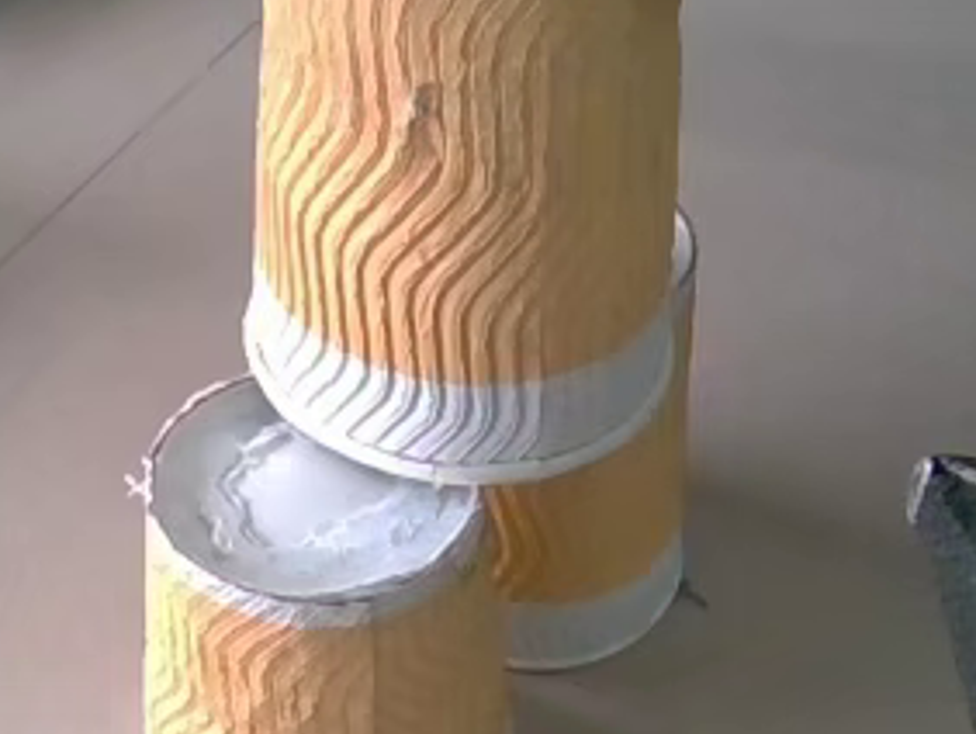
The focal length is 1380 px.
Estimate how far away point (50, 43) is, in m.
0.479
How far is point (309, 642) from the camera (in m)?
0.204
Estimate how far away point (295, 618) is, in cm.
20.1
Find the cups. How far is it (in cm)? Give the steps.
Location: (465, 154)
Endpoints: (261, 110), (676, 125)
Size in the image = √((676 - 261)² + (125 - 110)²) = 415 px
True size ≈ 6.0 cm
Depth = focal length · true size / size in the image = 1380 · 6.0 / 415 = 20.0 cm
